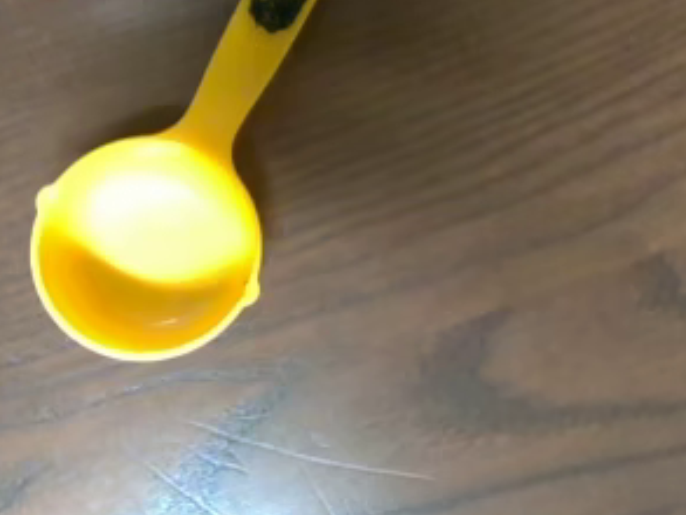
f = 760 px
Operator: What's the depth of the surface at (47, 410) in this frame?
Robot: 244 mm
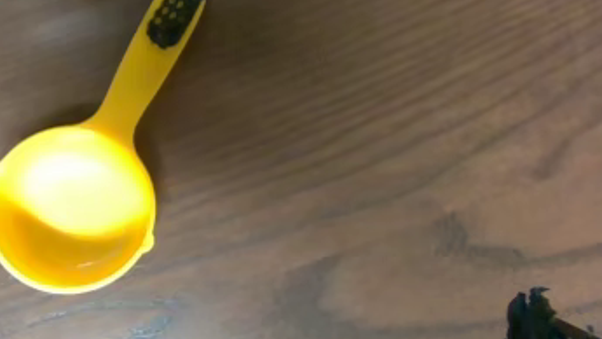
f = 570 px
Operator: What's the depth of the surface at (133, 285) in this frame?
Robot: 236 mm
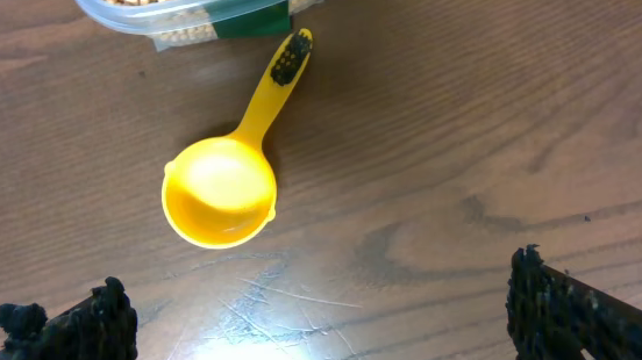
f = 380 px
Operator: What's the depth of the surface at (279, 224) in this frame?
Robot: 247 mm
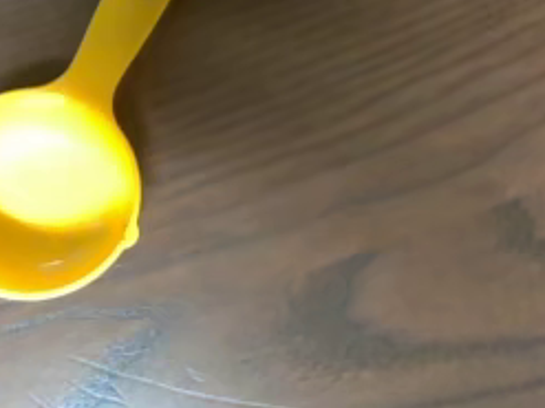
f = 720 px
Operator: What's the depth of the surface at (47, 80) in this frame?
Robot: 243 mm
